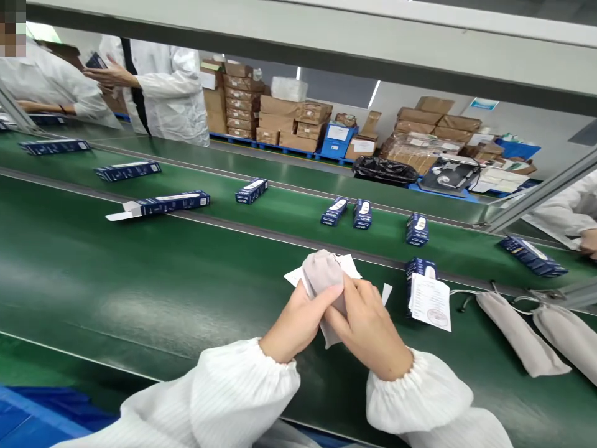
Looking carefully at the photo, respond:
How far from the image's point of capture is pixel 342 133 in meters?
3.003

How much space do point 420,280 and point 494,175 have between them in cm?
432.8

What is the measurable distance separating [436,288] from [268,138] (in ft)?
11.959

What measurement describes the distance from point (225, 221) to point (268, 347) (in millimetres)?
410

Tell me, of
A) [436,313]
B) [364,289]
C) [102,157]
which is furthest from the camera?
[102,157]

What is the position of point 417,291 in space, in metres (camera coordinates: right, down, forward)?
(0.236, 0.176, 0.369)

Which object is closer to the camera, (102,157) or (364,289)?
(364,289)

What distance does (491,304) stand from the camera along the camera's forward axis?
377 millimetres

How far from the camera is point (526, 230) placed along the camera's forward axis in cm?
83.8

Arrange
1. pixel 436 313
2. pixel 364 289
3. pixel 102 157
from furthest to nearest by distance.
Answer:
pixel 102 157 > pixel 436 313 > pixel 364 289

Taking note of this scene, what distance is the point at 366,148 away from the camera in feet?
10.135

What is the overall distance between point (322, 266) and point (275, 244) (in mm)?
244

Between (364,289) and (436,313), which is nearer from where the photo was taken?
(364,289)

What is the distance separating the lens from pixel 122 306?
0.343 metres

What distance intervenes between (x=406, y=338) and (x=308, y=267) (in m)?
0.309

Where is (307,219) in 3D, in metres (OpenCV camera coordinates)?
(0.029, -0.021, 0.628)

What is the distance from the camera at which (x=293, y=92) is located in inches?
109.06

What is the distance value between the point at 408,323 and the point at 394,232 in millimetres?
354

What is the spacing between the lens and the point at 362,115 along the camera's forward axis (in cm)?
339.6

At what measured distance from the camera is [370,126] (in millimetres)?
3384

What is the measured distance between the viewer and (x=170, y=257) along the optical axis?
42.2 cm

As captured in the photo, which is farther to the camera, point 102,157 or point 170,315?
point 102,157

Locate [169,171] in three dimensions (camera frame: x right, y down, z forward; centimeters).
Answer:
(-50.9, -27.7, 82.6)
